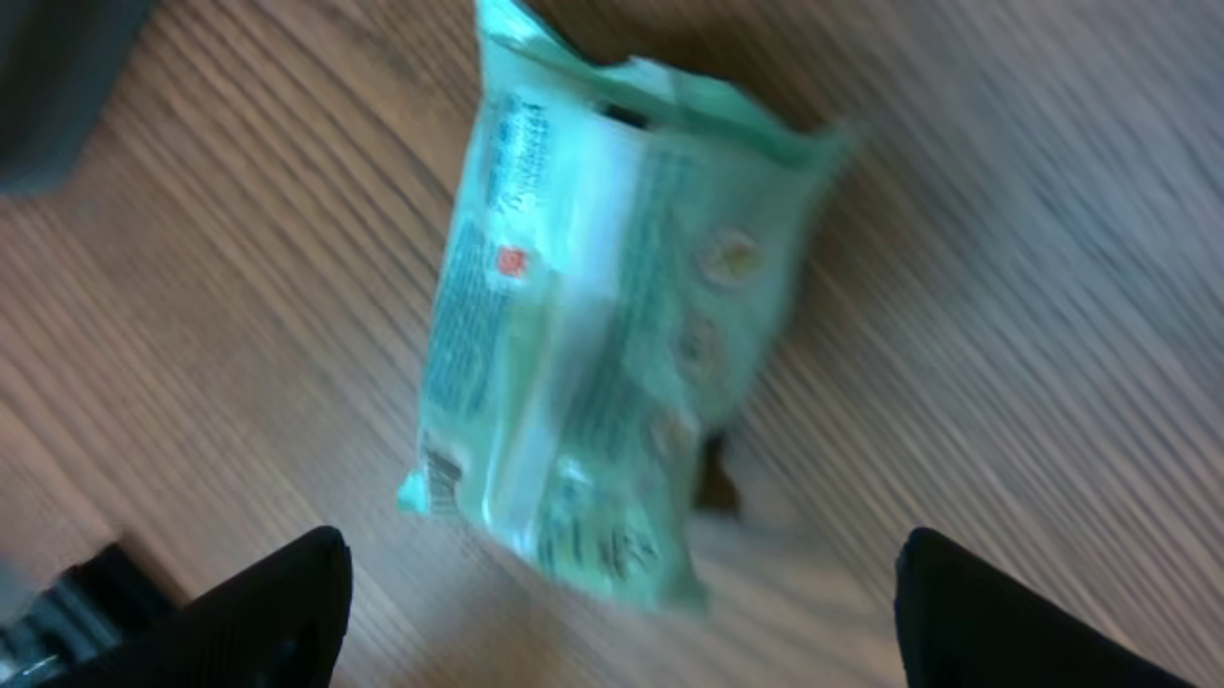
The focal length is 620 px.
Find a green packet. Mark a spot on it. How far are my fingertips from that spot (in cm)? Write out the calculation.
Where the fingertips would meet: at (610, 566), depth ~ 9.5 cm
Green packet: at (643, 190), depth ~ 10.7 cm
Ahead = object depth - fingertip depth = 10.7 - 9.5 = 1.2 cm
Right of the fingertips ~ 0.6 cm
Down from the fingertips ~ -6.1 cm
Straight-line distance = sqrt(ahead**2 + right**2 + down**2) = sqrt(1.2**2 + 0.6**2 + (-6.1)**2) = 6.2 cm
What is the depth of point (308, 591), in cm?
8.2
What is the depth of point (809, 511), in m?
0.150
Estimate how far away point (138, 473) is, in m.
0.214
